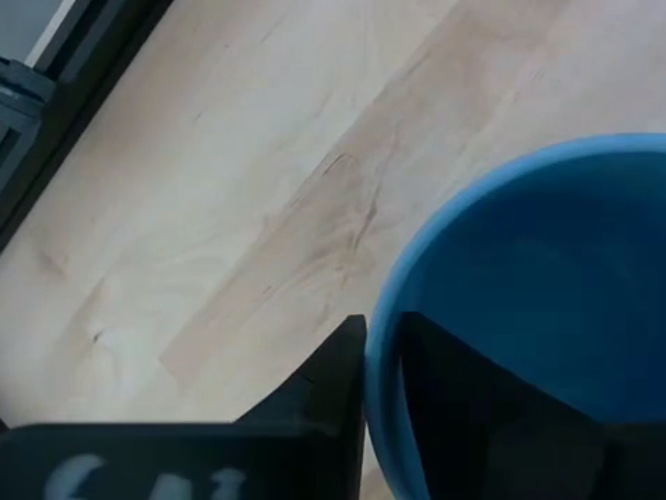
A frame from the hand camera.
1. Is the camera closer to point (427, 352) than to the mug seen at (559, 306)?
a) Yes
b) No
a)
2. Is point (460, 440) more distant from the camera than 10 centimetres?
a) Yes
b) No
b)
